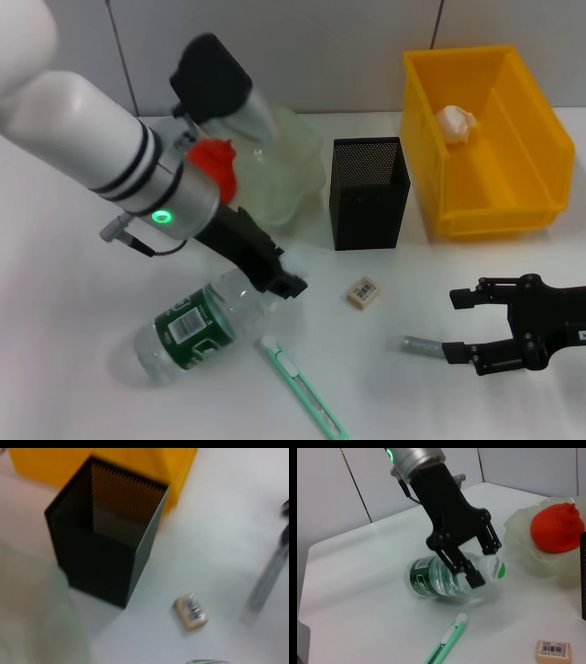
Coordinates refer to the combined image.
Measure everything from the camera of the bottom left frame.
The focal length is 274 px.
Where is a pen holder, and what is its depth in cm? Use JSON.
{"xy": [103, 547], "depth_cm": 20.0}
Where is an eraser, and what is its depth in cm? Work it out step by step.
Location: (192, 611)
Edges: (181, 596), (198, 627)
Apparent size = sqrt((198 - 181)^2 + (627 - 596)^2) = 35 px
Actual size ≈ 3.4 cm
Depth = focal length * actual size / apparent size = 274 * 3.4 / 35 = 26.6 cm
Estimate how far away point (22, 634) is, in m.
0.251
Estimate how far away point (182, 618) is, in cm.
27.4
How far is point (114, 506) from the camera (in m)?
0.266
